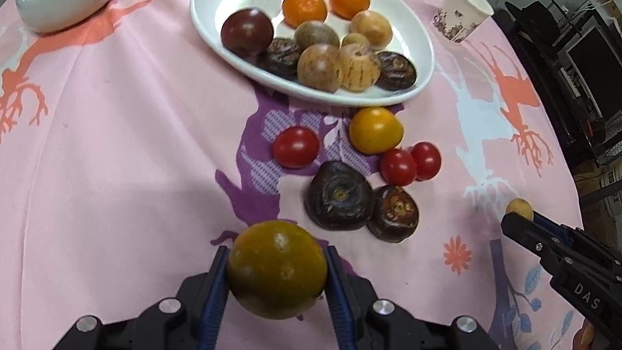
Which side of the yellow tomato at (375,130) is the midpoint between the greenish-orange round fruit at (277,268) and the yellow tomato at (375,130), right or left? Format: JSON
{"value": "left"}
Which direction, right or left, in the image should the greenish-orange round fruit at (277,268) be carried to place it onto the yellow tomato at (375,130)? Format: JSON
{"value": "right"}
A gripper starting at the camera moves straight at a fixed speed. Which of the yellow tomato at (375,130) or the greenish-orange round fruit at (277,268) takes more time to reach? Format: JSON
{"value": "the yellow tomato"}
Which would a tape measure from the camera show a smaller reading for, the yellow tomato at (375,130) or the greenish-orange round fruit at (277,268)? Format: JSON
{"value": "the greenish-orange round fruit"}
